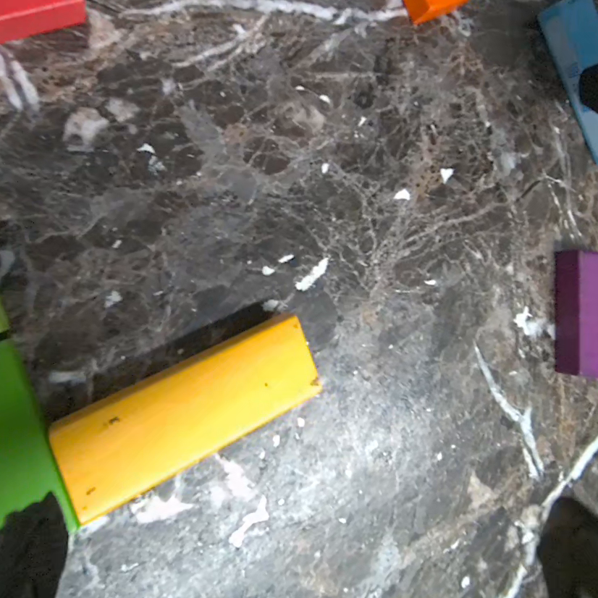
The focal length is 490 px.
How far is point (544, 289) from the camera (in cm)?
25.4
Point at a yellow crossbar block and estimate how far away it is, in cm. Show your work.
Pixel: (143, 434)
Opposite edges: (63, 477), (309, 354)
Apparent span = √((309 − 63)² + (477 − 354)²) = 275 px
Physical span ≈ 8.8 cm
Distance from the camera = focal length × physical span / apparent span = 490 × 8.8 / 275 = 15.7 cm
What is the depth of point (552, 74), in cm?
27.3
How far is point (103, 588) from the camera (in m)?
0.164
